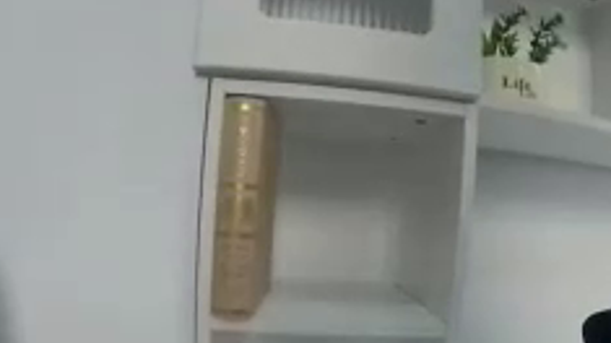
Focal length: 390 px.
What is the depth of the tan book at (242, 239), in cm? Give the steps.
Actual size ≈ 22.6 cm
Endpoints: (236, 319), (253, 96)
Size in the image = √((253 − 236)² + (319 − 96)²) = 224 px
Depth = focal length × actual size / size in the image = 390 × 22.6 / 224 = 39.3 cm
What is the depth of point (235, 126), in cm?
37.7
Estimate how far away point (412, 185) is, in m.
0.575
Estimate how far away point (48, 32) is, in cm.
65.8
